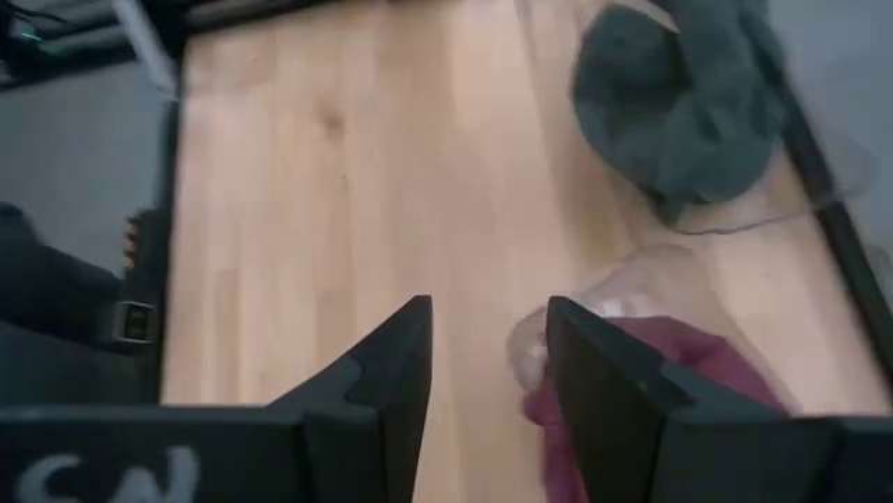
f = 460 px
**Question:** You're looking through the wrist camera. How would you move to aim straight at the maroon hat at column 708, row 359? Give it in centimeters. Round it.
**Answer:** 17 cm to the right and 12 cm down

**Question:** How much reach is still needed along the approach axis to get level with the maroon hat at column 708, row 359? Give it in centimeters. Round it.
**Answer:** 17 cm

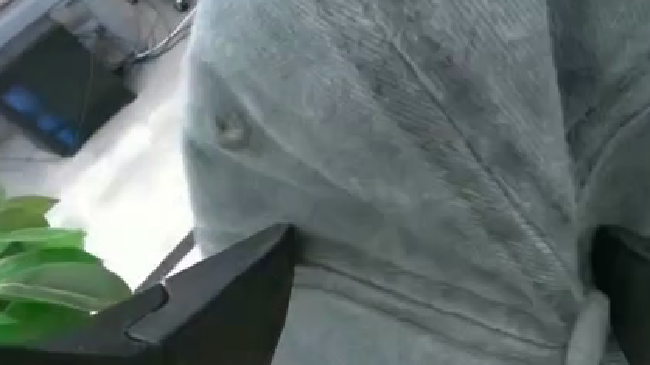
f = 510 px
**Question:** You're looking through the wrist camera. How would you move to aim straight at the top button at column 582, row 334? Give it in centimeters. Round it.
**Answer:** 2 cm to the right and 1 cm down

